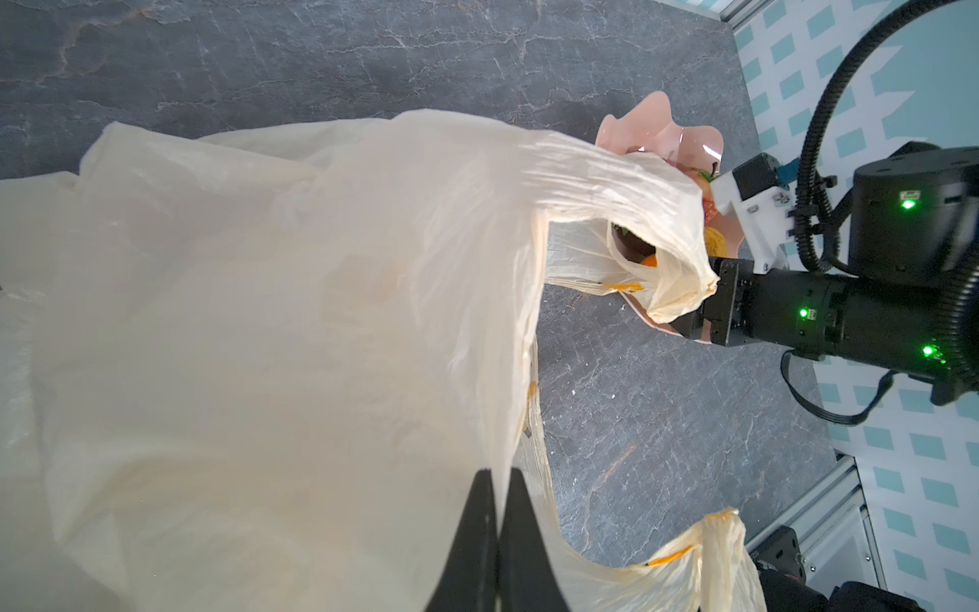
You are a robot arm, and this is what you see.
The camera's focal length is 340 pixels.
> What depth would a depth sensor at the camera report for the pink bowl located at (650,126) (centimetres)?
38.8 centimeters.
